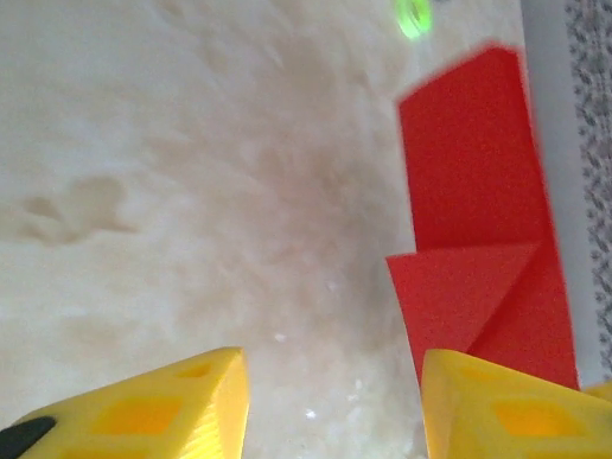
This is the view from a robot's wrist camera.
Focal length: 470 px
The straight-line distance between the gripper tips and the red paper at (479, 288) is 0.168 metres.
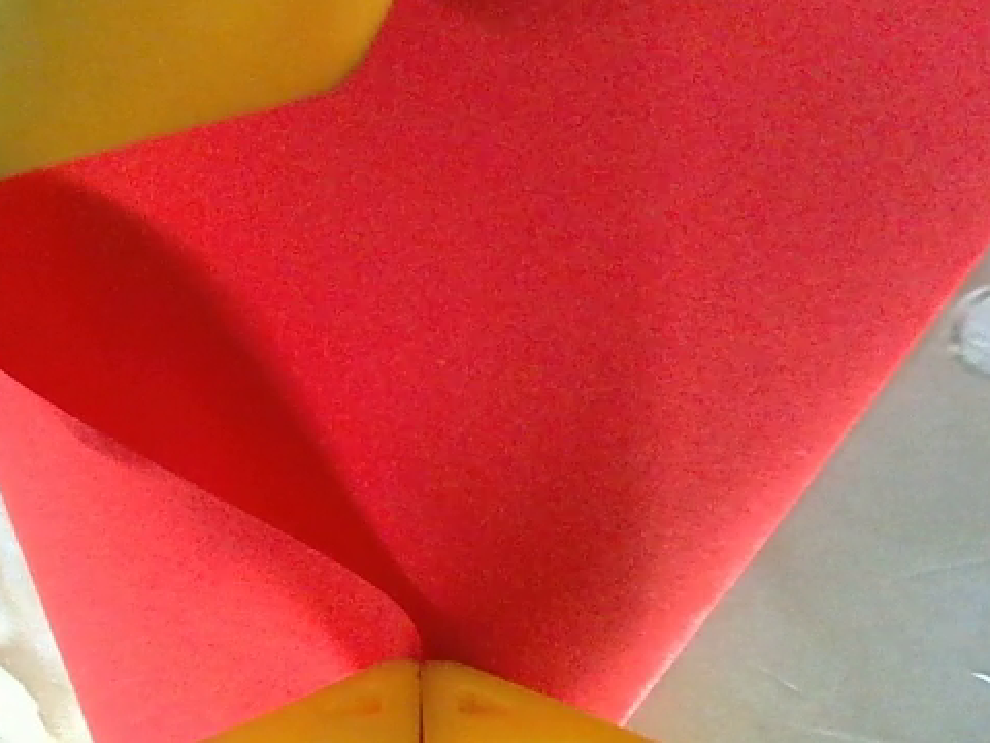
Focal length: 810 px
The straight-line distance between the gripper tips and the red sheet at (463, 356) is 0.042 metres.
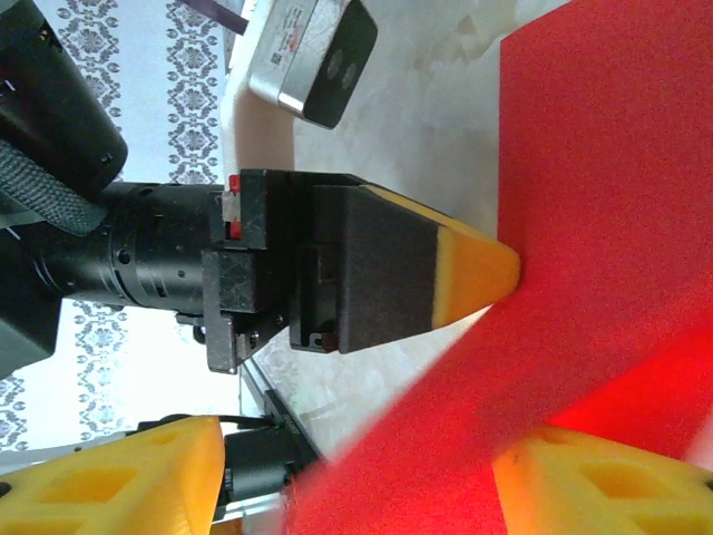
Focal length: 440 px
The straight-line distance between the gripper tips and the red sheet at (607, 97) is 0.120 metres.
